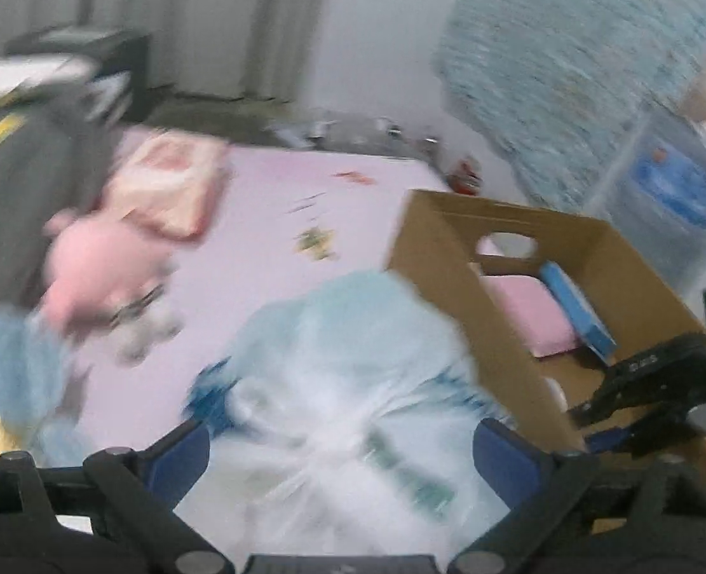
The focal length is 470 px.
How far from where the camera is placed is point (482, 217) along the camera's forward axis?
1.582ft

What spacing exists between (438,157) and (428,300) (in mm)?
1777

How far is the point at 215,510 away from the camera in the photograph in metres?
0.226

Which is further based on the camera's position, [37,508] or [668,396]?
[668,396]

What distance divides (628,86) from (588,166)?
27.4 cm

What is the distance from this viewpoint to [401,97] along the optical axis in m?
2.141

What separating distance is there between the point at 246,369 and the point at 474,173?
1.721m

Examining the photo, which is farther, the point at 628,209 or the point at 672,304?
the point at 628,209

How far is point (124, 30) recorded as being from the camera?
156.0cm

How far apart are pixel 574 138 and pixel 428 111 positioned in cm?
101.5

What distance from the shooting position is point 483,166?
5.880ft

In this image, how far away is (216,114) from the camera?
2.063 m

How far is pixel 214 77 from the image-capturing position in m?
2.149

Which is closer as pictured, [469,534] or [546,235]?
[469,534]

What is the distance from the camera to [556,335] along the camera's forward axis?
18.58 inches

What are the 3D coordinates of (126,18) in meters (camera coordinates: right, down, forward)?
(-1.079, -1.312, 1.838)

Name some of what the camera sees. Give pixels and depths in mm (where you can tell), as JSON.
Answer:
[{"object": "pale blue plastic bag", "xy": [337, 352], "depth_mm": 273}, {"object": "pink plush", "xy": [101, 269], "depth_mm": 352}, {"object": "red-and-white pack", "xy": [165, 187], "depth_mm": 463}, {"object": "water jug", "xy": [680, 187]}, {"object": "box", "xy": [464, 288], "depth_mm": 361}]

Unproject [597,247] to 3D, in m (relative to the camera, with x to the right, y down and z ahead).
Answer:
(0.313, -0.053, 0.553)
